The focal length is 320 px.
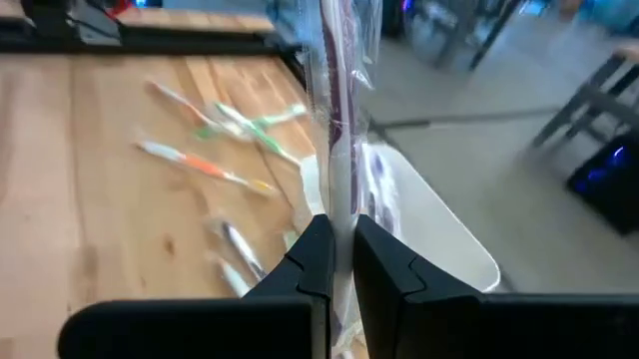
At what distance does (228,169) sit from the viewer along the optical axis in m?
0.411

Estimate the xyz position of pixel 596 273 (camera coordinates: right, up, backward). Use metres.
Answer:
(1.515, -0.527, -1.745)

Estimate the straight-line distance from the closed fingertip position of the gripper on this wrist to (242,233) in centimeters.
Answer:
26.3

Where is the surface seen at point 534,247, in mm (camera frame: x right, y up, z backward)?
(1178, -386, -1747)

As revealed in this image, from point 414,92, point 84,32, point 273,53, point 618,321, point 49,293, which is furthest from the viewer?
point 414,92

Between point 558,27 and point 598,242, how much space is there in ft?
14.533

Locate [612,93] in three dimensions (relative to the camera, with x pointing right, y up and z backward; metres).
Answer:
(2.066, 0.586, -2.252)

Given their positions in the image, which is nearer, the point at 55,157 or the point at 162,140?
the point at 55,157

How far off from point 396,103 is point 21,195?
7.762 ft

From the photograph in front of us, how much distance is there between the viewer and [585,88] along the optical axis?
2.161m

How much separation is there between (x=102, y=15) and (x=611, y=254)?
2590mm

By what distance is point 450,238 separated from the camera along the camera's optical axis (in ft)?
1.132

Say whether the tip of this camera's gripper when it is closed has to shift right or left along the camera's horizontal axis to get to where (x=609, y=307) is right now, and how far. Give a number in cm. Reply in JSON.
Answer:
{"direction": "right", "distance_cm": 2.2}

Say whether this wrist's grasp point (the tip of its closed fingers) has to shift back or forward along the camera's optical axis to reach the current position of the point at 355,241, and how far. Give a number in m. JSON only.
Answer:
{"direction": "back", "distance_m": 0.018}

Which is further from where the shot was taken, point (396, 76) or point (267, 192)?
point (396, 76)

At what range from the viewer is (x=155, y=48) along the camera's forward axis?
0.534m

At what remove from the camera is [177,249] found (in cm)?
32.0

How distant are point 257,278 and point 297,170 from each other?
0.171 meters

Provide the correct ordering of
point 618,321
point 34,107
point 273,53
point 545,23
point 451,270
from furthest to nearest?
point 545,23 > point 273,53 > point 34,107 > point 451,270 > point 618,321

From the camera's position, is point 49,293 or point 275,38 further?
point 275,38

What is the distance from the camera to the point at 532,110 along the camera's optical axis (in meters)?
3.033

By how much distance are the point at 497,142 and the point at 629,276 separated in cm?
112.2

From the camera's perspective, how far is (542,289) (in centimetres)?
155.3

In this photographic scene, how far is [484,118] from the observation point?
2.689 meters

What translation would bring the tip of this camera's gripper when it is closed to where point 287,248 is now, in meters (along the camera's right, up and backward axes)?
(-0.043, -0.058, -0.236)

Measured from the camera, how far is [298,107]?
0.536 meters

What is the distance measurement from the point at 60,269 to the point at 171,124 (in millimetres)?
222
